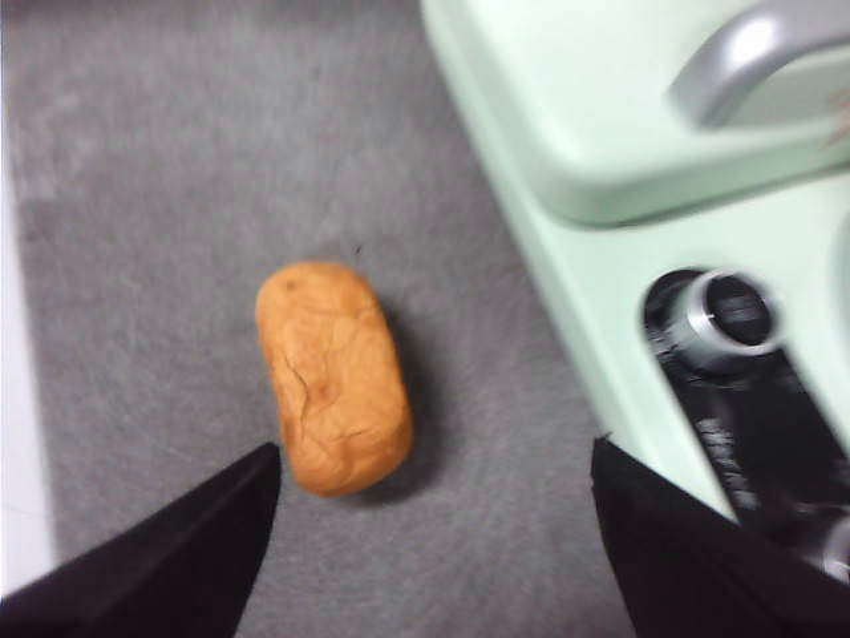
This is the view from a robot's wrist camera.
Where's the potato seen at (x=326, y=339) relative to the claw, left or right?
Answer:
Looks like left.
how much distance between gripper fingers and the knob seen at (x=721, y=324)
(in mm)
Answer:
Distance is 122 millimetres.
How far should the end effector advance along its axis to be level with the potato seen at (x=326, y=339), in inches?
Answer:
Roughly 3.7 inches.
